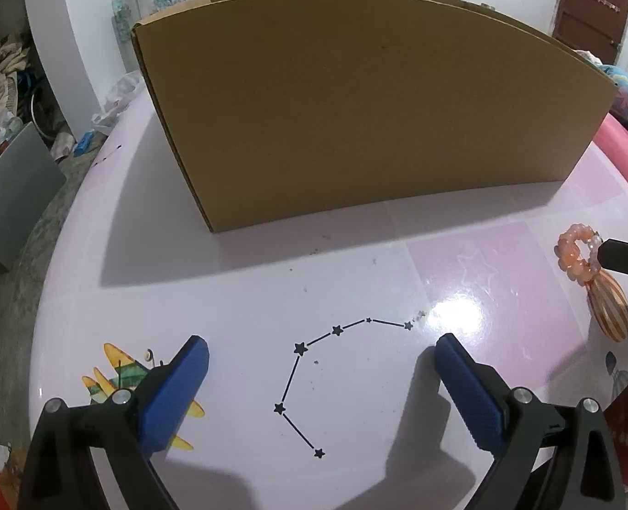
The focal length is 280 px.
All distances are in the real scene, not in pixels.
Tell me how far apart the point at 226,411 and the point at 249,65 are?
0.130 metres

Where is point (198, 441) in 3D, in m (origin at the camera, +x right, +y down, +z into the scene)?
(-0.049, 0.077, 0.091)

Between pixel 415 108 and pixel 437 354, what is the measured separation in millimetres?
105

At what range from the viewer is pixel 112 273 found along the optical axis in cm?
13.5

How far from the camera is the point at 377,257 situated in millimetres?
137

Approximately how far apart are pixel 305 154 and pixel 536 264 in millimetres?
147

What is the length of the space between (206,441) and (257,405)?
0.094ft

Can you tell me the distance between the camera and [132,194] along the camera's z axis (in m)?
0.170

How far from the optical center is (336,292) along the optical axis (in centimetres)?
12.8

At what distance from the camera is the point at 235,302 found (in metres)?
0.126

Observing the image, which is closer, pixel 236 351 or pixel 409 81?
pixel 409 81

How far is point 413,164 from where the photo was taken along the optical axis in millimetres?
134

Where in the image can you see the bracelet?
[576,254]

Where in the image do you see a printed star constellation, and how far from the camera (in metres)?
(301, 349), 0.114 metres

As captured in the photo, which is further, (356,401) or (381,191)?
(381,191)

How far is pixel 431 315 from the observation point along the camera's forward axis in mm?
120

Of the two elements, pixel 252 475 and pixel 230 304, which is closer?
pixel 252 475

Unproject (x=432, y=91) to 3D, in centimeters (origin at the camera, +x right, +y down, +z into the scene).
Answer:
(4.9, -6.8, 9.5)

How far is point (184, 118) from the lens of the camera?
88 millimetres
